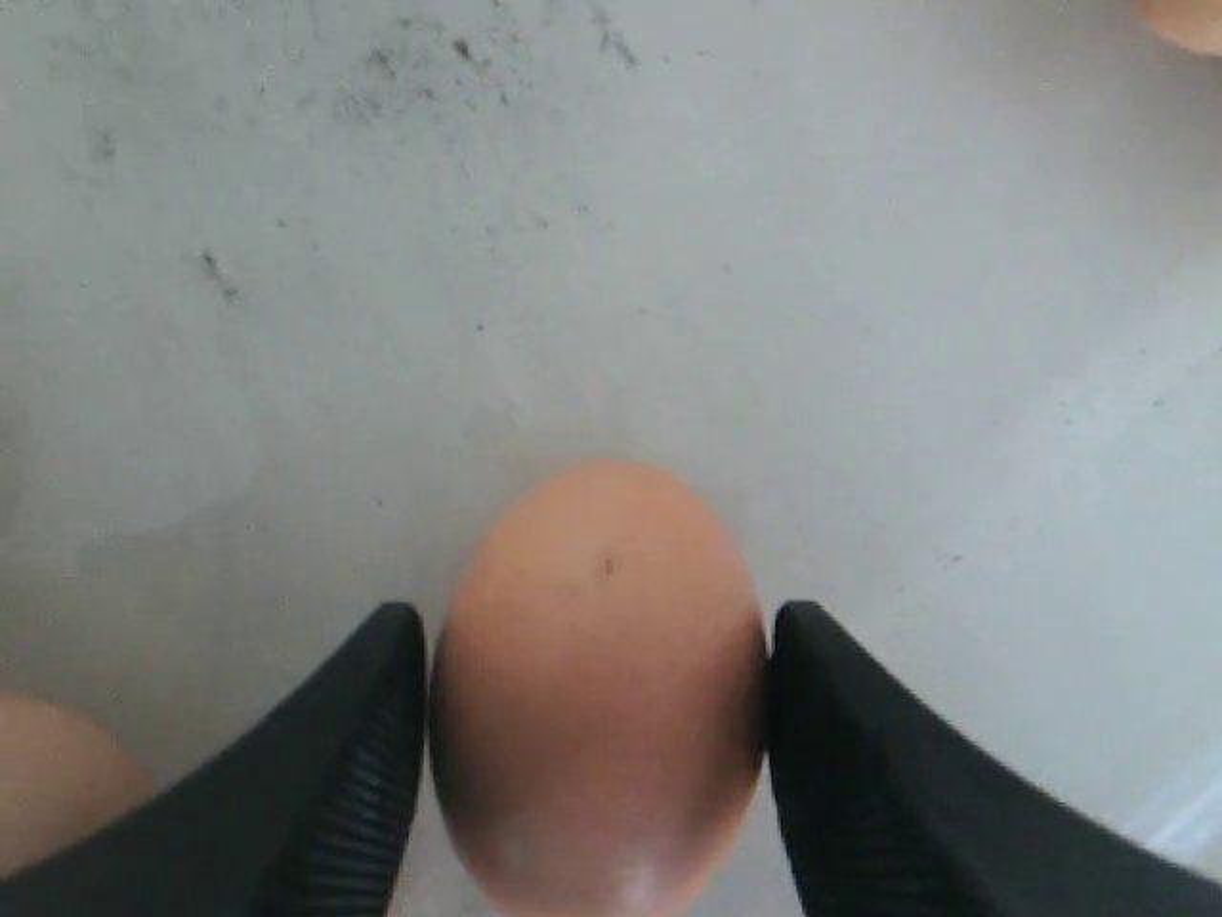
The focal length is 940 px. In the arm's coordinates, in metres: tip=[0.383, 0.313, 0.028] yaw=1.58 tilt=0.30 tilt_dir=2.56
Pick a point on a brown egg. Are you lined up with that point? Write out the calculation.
Brown egg: at (594, 688)
Where the gripper would land: (603, 667)
Offset right in the image: about -0.004 m
Offset up in the image: about 0.003 m
Image right, in the arm's axes = (cos(yaw), sin(yaw)) = (cos(1.58), sin(1.58)) = (-0.009, 1.000)
Image up, in the arm's axes = (-sin(yaw), cos(yaw)) = (-1.000, -0.009)
Move = offset right * image right + offset up * image up = -0.004 * (-0.009, 1.000) + 0.003 * (-1.000, -0.009) = (-0.003, -0.004) m
Target = tip + move = (0.383, 0.313) + (-0.003, -0.004) = (0.380, 0.309) m
Length of the move = sqrt((-0.003)^2 + (-0.004)^2) = 0.005 m
Lined up (within 0.02 m)? 0.005 < 0.02, so yes
